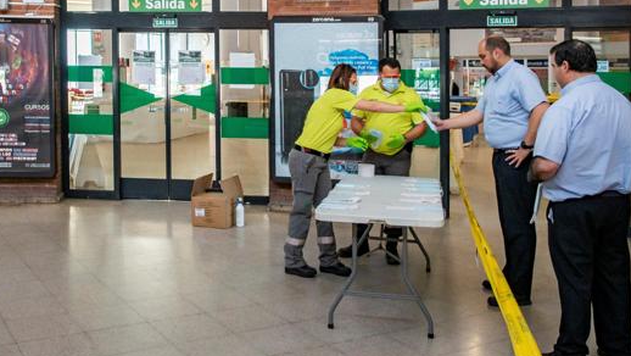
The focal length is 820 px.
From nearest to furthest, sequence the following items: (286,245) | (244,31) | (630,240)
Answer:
1. (286,245)
2. (630,240)
3. (244,31)

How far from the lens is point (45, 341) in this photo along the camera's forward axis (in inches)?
185

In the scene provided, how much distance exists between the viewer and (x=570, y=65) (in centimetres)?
418

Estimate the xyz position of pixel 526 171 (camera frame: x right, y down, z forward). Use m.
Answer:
(1.38, -0.04, 5.34)

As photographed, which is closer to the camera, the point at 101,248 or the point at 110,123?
the point at 101,248

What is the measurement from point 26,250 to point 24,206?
102 inches

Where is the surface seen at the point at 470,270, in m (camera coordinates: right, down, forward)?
(1.25, 0.74, 6.56)

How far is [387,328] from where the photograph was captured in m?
4.99

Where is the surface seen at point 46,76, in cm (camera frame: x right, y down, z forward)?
(-321, -122, 976)

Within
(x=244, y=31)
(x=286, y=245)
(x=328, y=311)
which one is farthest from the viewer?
(x=244, y=31)

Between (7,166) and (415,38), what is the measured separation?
16.6ft

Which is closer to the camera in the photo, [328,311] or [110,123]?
[328,311]

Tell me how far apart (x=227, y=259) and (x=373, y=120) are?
1701 mm

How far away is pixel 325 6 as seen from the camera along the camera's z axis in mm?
8962

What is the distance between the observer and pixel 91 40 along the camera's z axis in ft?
32.8

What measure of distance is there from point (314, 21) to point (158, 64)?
218cm

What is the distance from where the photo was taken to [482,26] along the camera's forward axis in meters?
8.73

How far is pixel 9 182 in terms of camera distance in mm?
9876

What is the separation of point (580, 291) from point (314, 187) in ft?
8.26

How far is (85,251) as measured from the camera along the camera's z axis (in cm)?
712

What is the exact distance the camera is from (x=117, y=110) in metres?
10.0

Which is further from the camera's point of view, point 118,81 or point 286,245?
point 118,81

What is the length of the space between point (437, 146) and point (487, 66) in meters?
3.62
